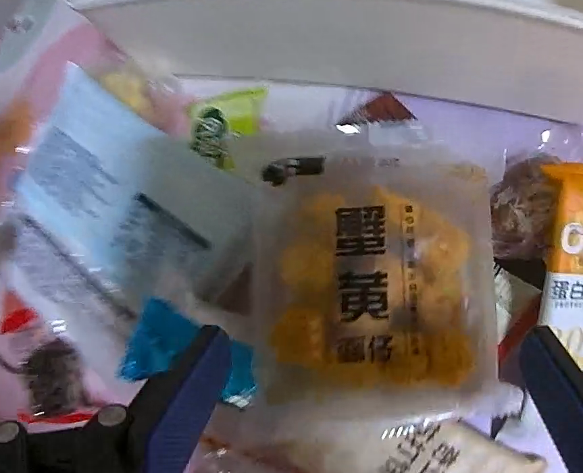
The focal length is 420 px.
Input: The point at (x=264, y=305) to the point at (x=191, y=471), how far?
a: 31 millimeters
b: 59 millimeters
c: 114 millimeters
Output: c: 114 millimeters
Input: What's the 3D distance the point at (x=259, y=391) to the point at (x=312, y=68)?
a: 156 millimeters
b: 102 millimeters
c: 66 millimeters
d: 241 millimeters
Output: a: 156 millimeters
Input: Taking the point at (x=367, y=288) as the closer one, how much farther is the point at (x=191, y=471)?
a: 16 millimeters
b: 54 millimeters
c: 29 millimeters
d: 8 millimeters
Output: b: 54 millimeters
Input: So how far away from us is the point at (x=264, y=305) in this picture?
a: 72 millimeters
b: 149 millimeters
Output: b: 149 millimeters
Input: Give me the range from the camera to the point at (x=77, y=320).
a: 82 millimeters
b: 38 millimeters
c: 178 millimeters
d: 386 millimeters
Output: c: 178 millimeters
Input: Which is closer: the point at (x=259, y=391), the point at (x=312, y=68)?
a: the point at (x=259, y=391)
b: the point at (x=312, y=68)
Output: a: the point at (x=259, y=391)
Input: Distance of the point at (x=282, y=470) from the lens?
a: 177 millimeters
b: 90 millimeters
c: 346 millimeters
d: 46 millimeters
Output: a: 177 millimeters
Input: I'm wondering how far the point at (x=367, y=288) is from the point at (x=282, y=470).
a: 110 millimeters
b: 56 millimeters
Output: a: 110 millimeters
